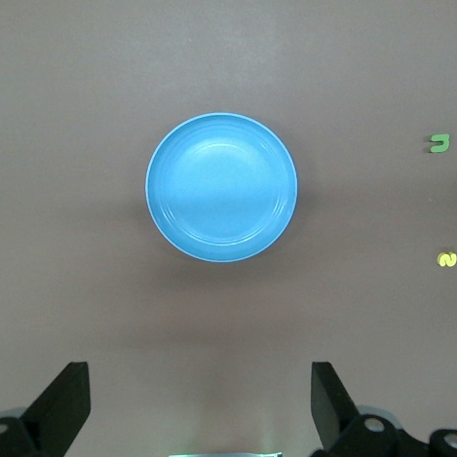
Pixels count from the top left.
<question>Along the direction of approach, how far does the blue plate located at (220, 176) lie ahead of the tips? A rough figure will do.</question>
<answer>Estimated 35 centimeters.</answer>
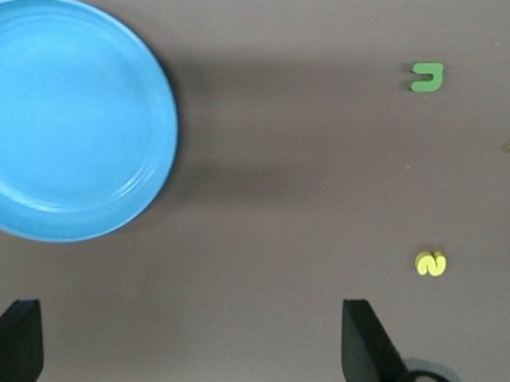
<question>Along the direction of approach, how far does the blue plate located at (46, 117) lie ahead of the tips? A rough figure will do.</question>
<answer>Estimated 25 centimeters.</answer>
